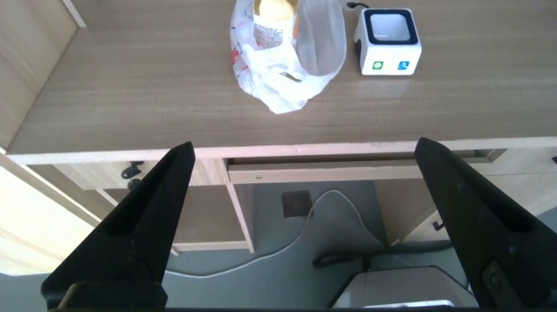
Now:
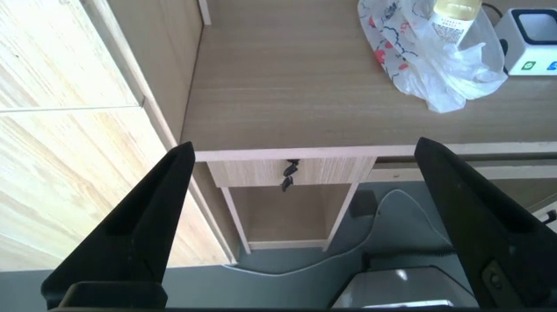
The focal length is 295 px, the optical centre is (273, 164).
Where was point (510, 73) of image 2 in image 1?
[363, 72]
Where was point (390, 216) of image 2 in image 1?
[323, 217]
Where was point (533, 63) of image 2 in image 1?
[381, 63]
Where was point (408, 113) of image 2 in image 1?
[247, 114]
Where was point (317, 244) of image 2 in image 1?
[242, 246]
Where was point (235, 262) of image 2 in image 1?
hidden
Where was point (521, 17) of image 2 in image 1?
[373, 17]
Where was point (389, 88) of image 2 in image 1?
[237, 89]
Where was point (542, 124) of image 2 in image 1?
[379, 123]
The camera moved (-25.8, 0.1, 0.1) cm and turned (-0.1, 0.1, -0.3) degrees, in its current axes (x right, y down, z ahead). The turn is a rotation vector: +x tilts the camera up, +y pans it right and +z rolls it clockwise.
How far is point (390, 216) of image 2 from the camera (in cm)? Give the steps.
Same point in image 1: (323, 217)
Lens distortion: small
With the camera's turn undone = (323, 217) rotated by (0.1, -0.1, 0.3) degrees = (322, 217)
Parallax in x = 322 - 390 = -68 px
Pixels from centre = 322 - 273 = 49 px
Depth = (focal length * move right - pixels from centre * move ahead) / parallax = (295 * (-25.8) - 49 * 0.1) / (-68) = (-7611 - 4.9) / (-68) = -7615.9 / (-68) = 112.0 cm
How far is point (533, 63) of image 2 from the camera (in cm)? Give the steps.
Same point in image 1: (381, 63)
Lens distortion: small
With the camera's turn undone = (381, 63) rotated by (0.1, -0.1, 0.3) degrees = (381, 63)
Parallax in x = 381 - 533 = -152 px
Pixels from centre = 381 - 273 = 108 px
Depth = (focal length * move right - pixels from centre * move ahead) / parallax = (295 * (-25.8) - 108 * 0.1) / (-152) = (-7611 - 10.8) / (-152) = -7621.8 / (-152) = 50.1 cm
